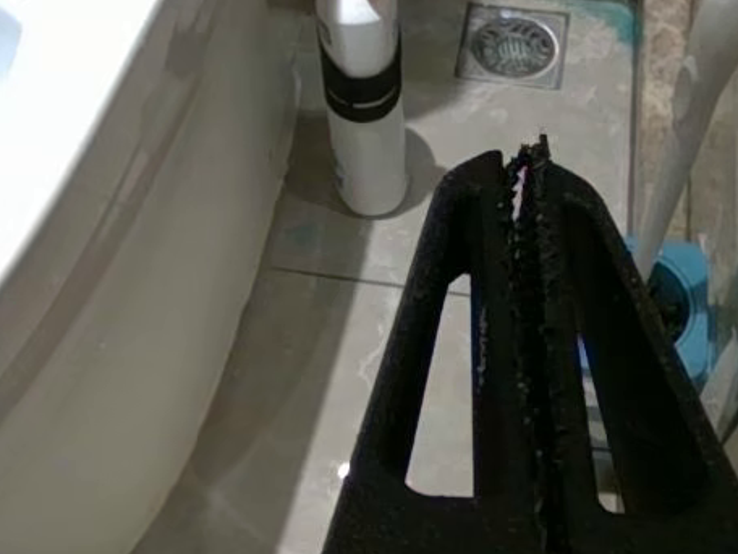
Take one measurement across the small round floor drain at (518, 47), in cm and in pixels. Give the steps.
Real size: about 8.2 cm
Edge pixels: (468, 47), (555, 47)
Apparent size = 555 - 468 = 87 px
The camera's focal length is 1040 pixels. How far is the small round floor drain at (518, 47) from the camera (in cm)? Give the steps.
Depth = focal length * real size / apparent size = 1040 * 8.2 / 87 = 98.0 cm
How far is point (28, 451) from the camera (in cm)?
53.4
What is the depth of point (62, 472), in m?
0.609
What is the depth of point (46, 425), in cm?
55.4
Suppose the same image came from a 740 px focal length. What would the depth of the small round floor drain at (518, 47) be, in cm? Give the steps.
Depth = focal length * real size / apparent size = 740 * 8.2 / 87 = 69.7 cm
